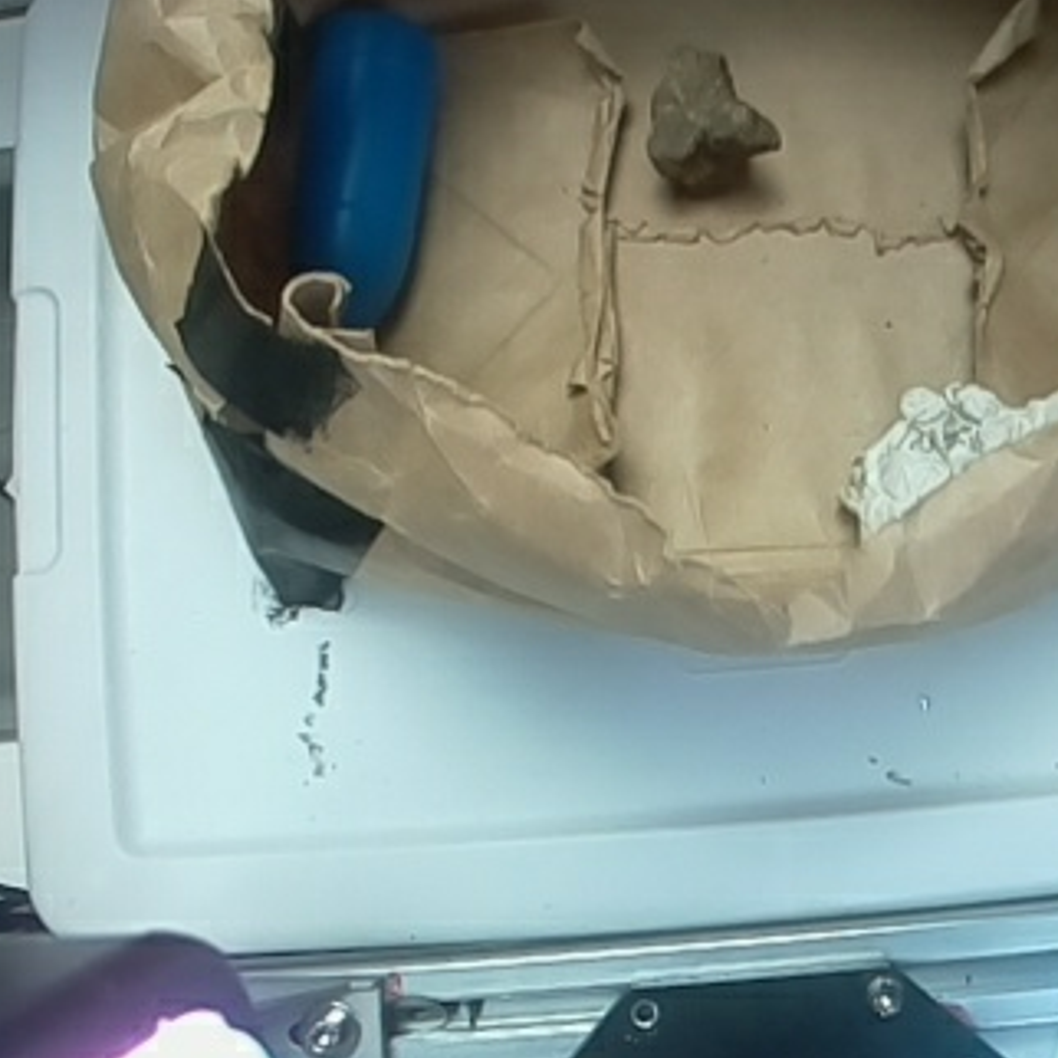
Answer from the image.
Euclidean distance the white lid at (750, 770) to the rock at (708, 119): 7 inches
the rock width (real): 1 inch
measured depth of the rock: 11 inches
